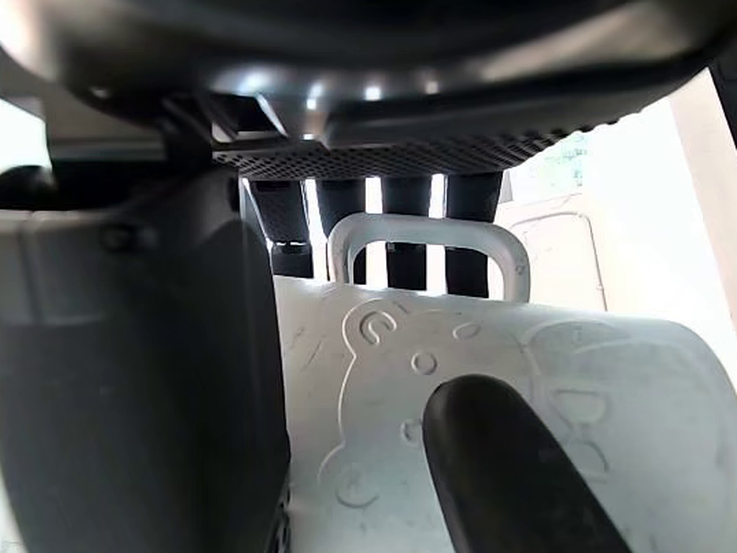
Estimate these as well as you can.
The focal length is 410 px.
<question>The spot at (693, 241) nearer to the lens than the spot at (360, 401)?</question>
<answer>no</answer>
<question>What's the distance to the spot at (311, 393) from the camera position, in centimeters? Use a full sentence.</question>
<answer>The camera sees the spot at (311, 393) at a depth of 7.5 centimetres.</answer>
<question>Estimate depth: the spot at (558, 37). I need it in centimeters. Use a full sentence.</question>
<answer>Relative to the camera, the spot at (558, 37) sits at a depth of 4.4 centimetres.</answer>
<question>What's the distance from my viewpoint to the spot at (719, 483), in centimeters? Use a full sentence.</question>
<answer>The distance from the camera to the spot at (719, 483) is 6.3 centimetres.</answer>
<question>Is it more than 10 centimetres from the camera to the spot at (303, 526)?</question>
<answer>no</answer>
